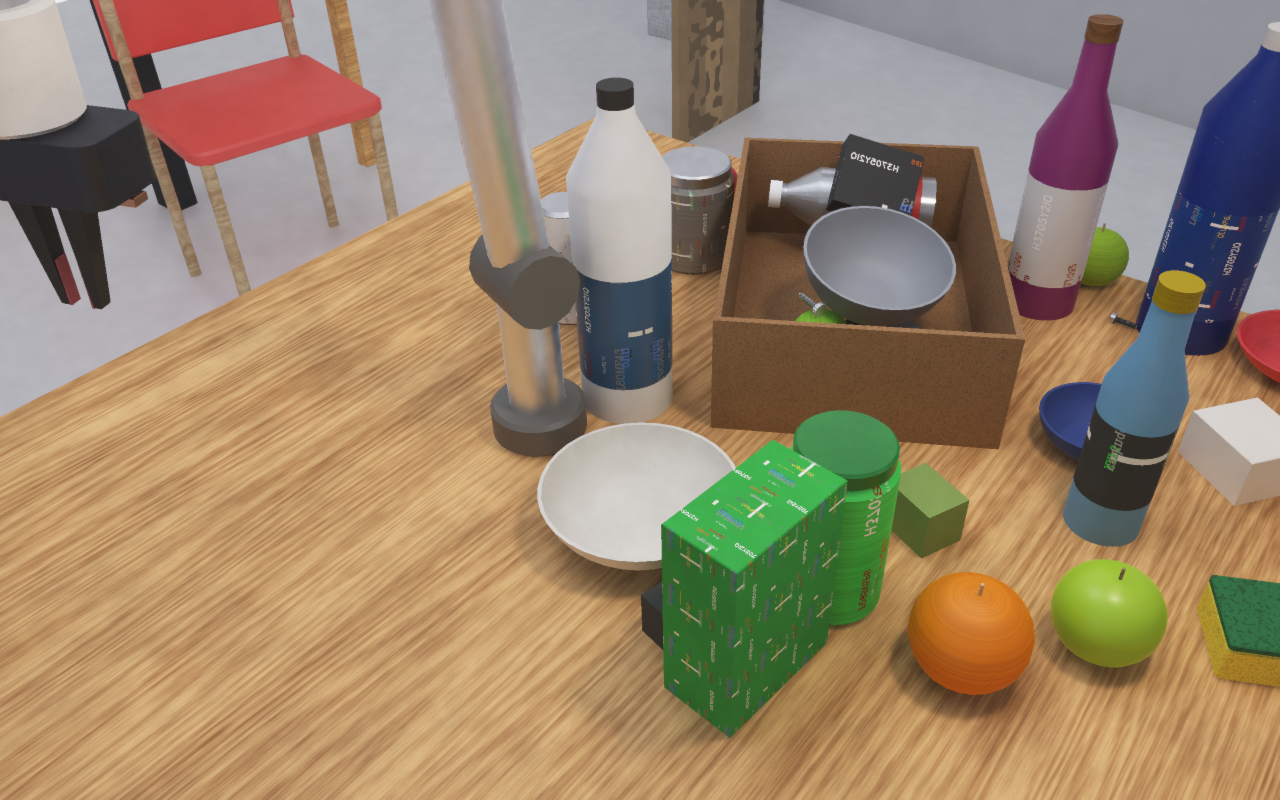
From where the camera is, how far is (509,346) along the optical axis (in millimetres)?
904

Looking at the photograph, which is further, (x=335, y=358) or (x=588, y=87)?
(x=588, y=87)

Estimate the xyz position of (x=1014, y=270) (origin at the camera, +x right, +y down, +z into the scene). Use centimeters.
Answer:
(39.2, -13.6, 109.9)

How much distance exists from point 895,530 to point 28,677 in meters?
0.673

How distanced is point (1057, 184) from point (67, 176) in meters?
0.846

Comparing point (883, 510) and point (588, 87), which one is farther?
point (588, 87)

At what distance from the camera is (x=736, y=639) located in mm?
654

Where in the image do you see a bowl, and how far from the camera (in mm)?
(877,265), 1072 mm

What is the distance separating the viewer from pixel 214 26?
7.845ft

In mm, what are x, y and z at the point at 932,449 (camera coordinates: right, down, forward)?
(264, 45, 947)

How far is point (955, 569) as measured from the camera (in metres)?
0.832

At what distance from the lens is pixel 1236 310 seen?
1.026 m

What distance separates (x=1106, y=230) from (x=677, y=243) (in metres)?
0.463

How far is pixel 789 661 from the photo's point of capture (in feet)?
2.417

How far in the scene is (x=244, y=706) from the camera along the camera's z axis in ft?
2.450

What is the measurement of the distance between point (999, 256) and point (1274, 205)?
24.6 cm

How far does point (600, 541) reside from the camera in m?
0.861

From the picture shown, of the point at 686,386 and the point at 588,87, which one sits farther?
the point at 588,87
